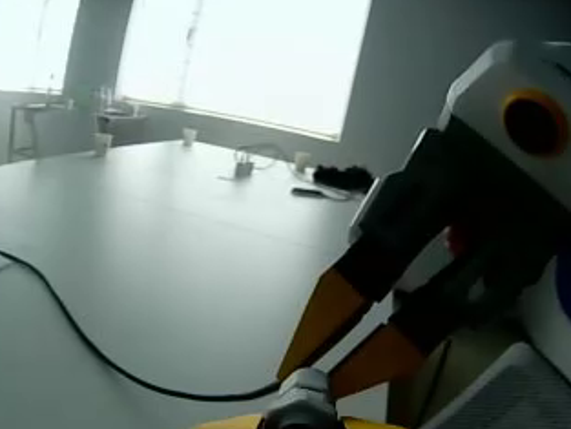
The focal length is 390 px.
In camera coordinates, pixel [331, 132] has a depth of 2.6 metres.
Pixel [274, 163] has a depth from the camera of 1.9 metres.
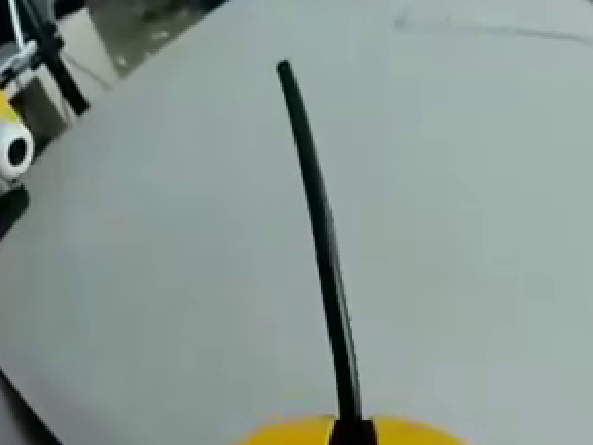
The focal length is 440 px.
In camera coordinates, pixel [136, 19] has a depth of 4.0 metres.
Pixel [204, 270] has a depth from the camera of 0.3 metres.
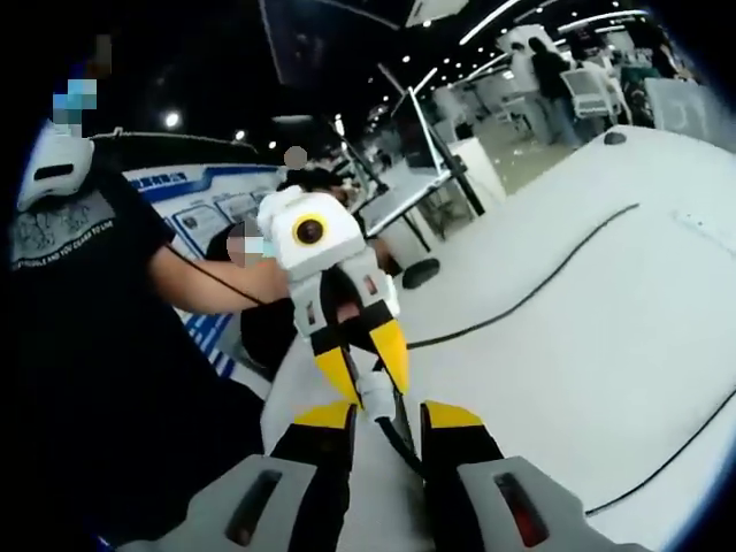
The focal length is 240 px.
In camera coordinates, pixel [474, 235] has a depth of 0.6 metres.
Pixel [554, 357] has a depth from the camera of 0.2 metres.
